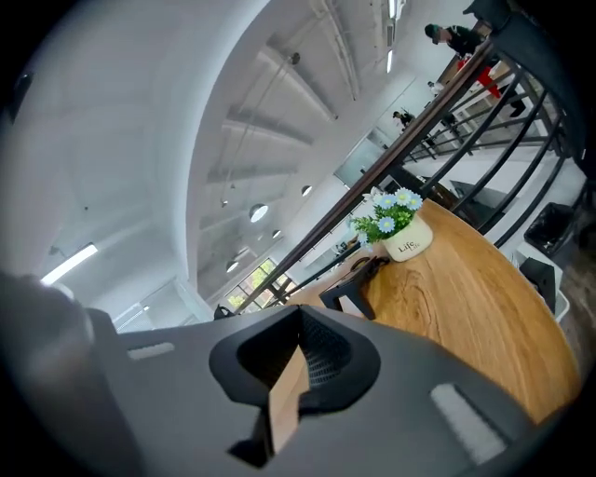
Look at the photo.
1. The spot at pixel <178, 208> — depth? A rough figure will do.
Somewhere near 143 centimeters.
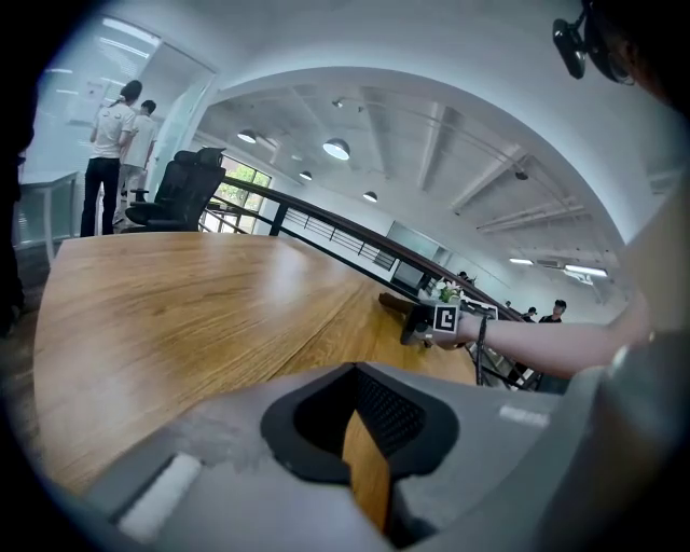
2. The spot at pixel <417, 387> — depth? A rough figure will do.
Somewhere near 7 centimeters.
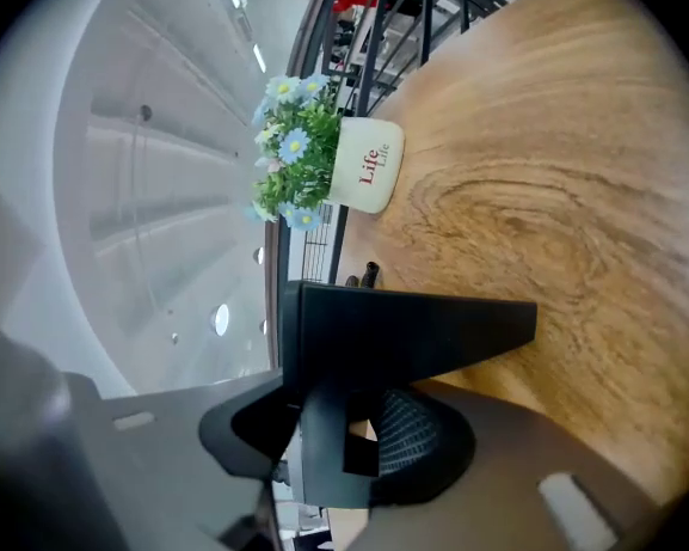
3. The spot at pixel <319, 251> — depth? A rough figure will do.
Somewhere near 549 centimeters.
